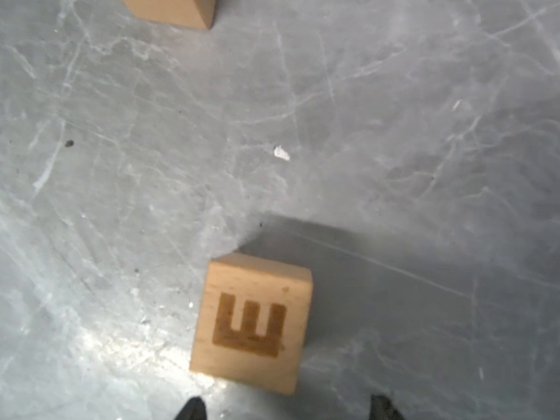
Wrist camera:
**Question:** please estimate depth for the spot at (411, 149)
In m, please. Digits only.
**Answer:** 0.117

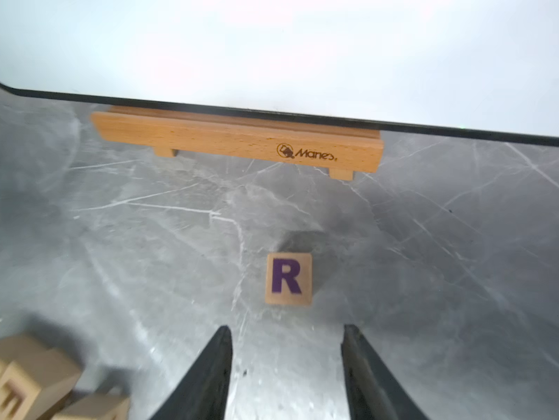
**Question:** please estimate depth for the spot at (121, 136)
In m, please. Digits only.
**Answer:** 0.161

